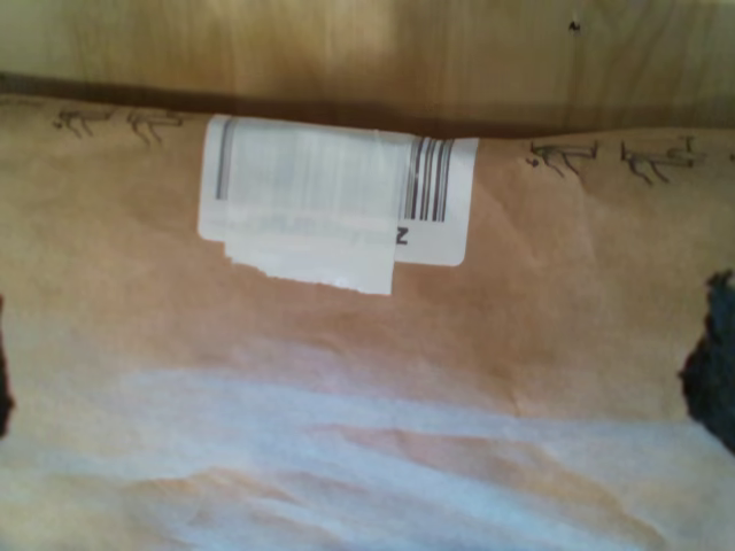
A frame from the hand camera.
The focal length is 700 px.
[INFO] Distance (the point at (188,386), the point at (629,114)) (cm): 17.6
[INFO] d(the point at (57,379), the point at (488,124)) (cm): 17.9
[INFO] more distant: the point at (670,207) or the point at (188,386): point at (188,386)
